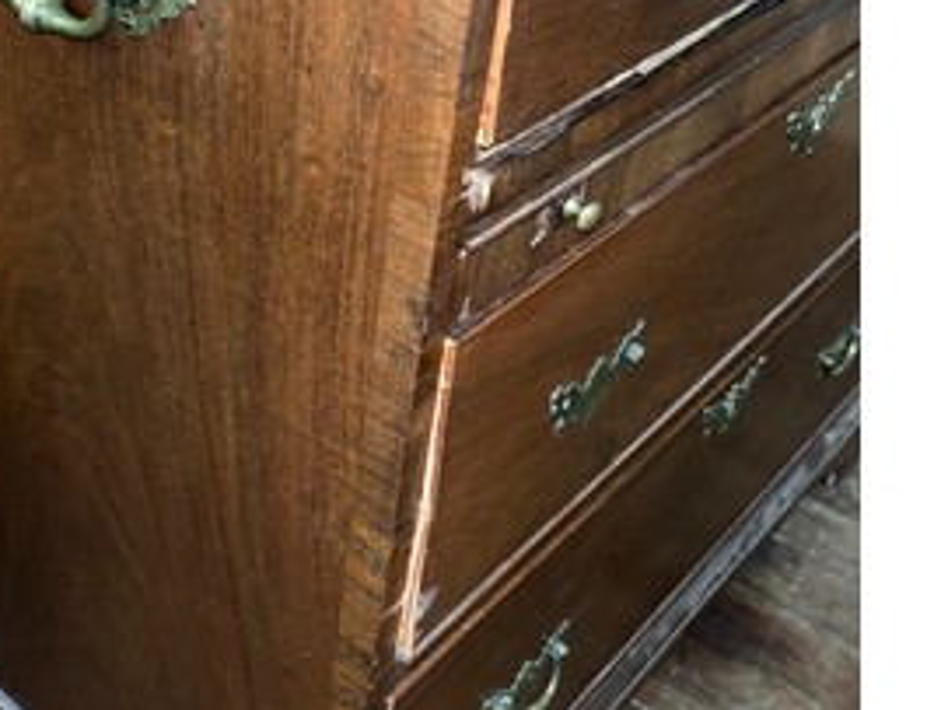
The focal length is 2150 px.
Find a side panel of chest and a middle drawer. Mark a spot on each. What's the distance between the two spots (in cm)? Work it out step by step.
Side panel of chest: at (145, 180), depth ≈ 105.0 cm
Middle drawer: at (624, 341), depth ≈ 115.3 cm
Difference in the image plane ≈ 26.8 cm
Depth difference = 115.3 - 105.0 = 10.3 cm
Straight-line distance = sqrt(difference in the image plane^2 + depth difference^2) = sqrt(26.8^2 + 10.3^2) = 28.7 cm
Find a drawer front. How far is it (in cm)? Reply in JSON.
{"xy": [606, 585], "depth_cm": 132.6}
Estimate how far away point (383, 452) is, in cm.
99.6
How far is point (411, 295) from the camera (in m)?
0.952
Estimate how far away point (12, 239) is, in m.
1.154
